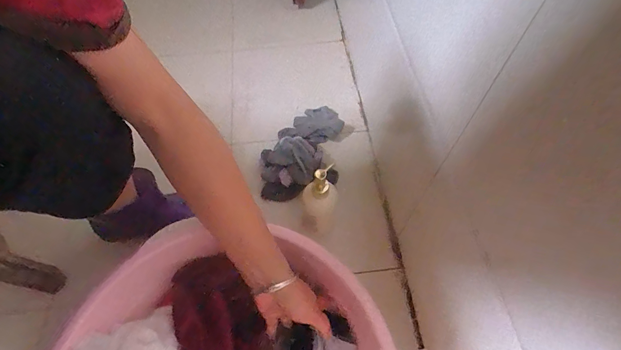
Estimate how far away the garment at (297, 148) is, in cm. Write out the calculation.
Edges: (335, 111), (261, 197)
Physical size ≈ 23.3 cm
Apparent size = √((335 - 261)² + (197 - 111)²) = 113 px
Focal length ≈ 320 px
Depth = focal length × physical size / apparent size = 320 × 23.3 / 113 = 66.0 cm
